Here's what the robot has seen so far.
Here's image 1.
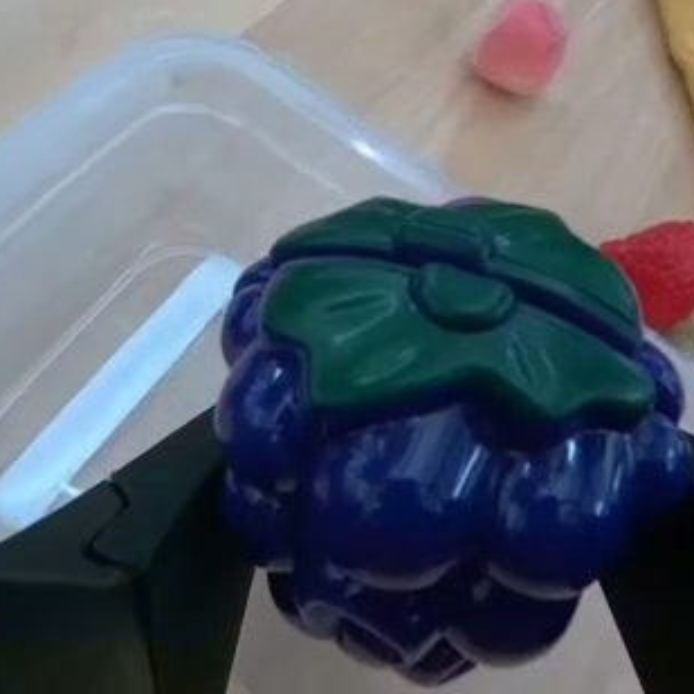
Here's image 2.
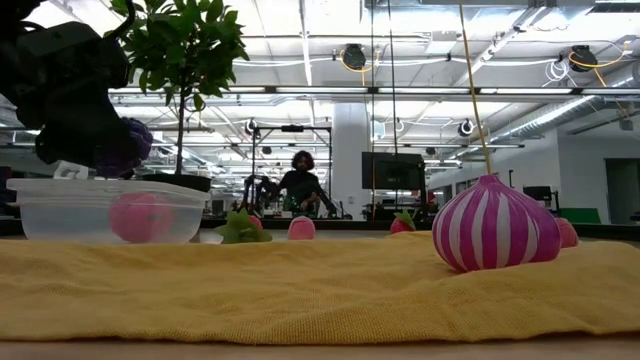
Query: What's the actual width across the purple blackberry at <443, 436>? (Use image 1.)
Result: about 0.047 m
